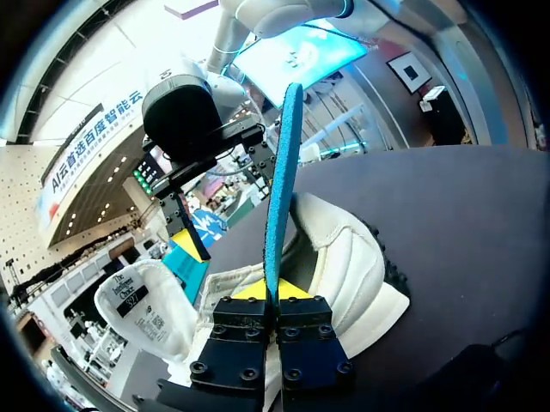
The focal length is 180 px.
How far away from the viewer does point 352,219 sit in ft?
0.373

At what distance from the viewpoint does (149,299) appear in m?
0.107

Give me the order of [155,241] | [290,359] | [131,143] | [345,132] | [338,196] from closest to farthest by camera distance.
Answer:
[290,359], [338,196], [345,132], [131,143], [155,241]

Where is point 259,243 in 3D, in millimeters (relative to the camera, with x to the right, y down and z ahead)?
(-38, 89, 483)

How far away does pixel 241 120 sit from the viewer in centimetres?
17.0

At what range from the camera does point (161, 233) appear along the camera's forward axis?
651.9cm

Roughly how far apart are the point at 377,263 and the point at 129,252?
27.291 feet

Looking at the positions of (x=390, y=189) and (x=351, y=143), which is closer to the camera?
(x=390, y=189)

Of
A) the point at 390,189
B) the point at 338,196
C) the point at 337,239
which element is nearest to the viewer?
the point at 337,239

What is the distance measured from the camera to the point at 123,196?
5870mm

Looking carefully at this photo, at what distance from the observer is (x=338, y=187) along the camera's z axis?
1.361 ft

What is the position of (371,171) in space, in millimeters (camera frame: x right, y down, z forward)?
(215, -86, 350)

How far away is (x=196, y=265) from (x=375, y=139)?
2.759 m

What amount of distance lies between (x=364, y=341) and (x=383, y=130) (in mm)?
2033

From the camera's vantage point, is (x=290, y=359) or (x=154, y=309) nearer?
(x=290, y=359)

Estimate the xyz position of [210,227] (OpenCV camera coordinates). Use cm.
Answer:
(-49.9, 13.2, 137.9)

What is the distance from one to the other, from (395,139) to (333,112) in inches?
90.39

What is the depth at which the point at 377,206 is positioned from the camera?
0.246 metres

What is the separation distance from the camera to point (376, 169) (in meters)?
0.339

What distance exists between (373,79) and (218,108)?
1.624m

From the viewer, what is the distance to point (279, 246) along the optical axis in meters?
0.093

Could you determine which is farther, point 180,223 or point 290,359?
point 180,223

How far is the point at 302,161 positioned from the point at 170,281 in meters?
1.904
